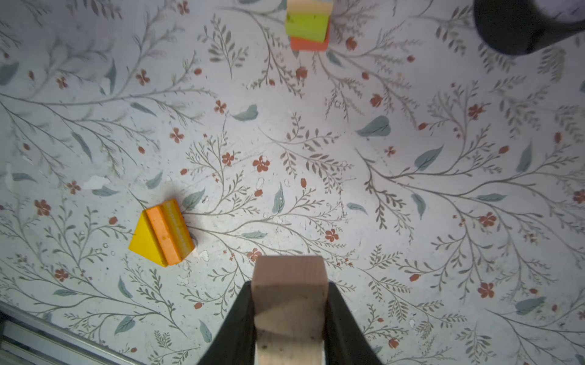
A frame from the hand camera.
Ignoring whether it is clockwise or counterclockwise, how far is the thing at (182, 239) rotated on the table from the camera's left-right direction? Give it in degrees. approx. 71 deg
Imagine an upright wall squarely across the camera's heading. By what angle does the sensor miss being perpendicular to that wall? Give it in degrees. approx. 10 deg
